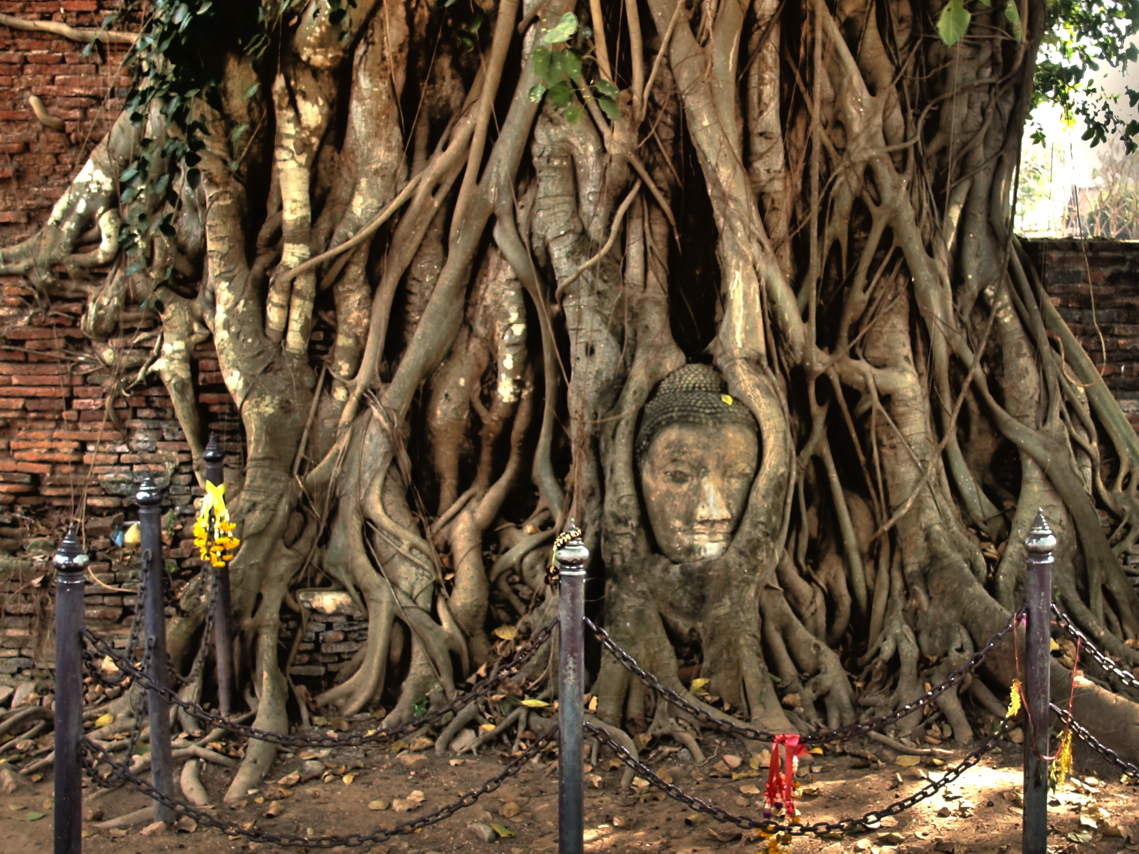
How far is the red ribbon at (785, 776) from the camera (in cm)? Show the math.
Edge pixels: (797, 735), (787, 820)
True span ≈ 25.3 cm
Span in the image = √((797 - 787)² + (820 - 735)²) = 86 px
Focal length ≈ 1200 px
Depth = focal length · true span / span in the image = 1200 · 25.3 / 86 = 353.0 cm
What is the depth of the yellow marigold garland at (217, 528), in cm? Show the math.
Edge pixels: (202, 483), (227, 565)
True span ≈ 33.3 cm
Span in the image = √((227 - 202)² + (565 - 483)²) = 86 px
Depth = focal length · true span / span in the image = 1200 · 33.3 / 86 = 464.7 cm
